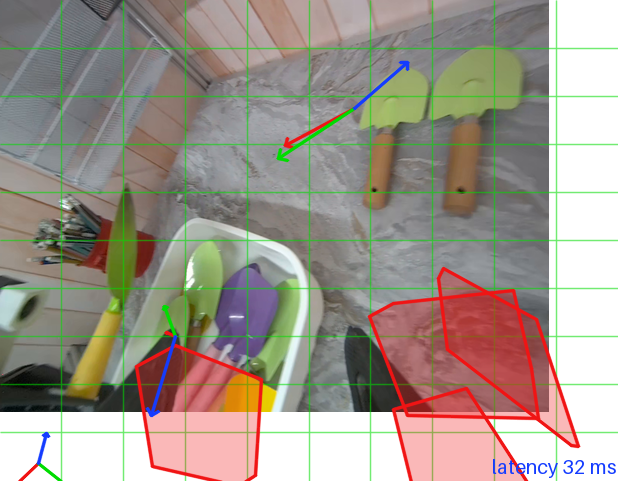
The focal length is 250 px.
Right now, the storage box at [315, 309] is 16 centimeters from the gripper tips.
